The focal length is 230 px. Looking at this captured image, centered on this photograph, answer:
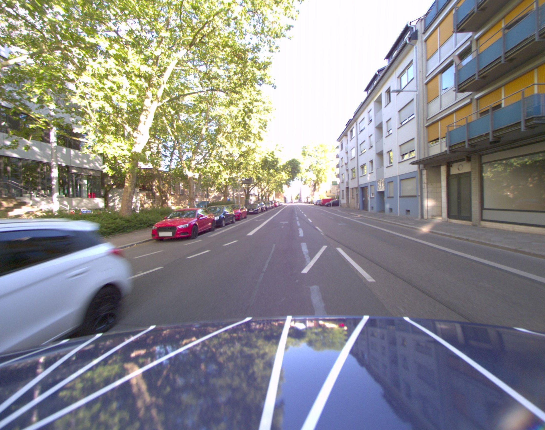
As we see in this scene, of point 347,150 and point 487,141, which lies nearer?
point 487,141

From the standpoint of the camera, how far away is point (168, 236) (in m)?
9.96

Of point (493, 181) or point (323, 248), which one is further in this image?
point (493, 181)

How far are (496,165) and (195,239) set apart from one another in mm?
14014

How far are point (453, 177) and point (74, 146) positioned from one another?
32.4 meters

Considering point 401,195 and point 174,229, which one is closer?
point 174,229

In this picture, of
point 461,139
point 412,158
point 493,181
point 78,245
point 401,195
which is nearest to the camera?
point 78,245

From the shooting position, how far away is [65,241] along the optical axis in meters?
2.85

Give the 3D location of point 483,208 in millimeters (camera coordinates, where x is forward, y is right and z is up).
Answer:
(9703, 9758, 277)

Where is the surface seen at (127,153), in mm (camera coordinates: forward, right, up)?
(11722, -7075, 3096)

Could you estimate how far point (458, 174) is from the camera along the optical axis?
11.2m

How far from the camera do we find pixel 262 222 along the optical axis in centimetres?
1828

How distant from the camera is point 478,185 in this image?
981 centimetres

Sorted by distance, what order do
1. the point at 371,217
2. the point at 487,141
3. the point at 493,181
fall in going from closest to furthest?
1. the point at 487,141
2. the point at 493,181
3. the point at 371,217

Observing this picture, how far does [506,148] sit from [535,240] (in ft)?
12.3

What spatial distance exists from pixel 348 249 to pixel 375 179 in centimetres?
1828

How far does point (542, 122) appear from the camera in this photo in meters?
6.01

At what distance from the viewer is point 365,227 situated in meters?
13.5

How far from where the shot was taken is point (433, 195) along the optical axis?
45.2 ft

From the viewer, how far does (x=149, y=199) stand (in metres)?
40.0

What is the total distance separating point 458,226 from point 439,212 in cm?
272

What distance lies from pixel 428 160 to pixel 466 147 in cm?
331

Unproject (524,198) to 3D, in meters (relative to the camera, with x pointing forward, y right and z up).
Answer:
(9.57, 11.72, 0.77)
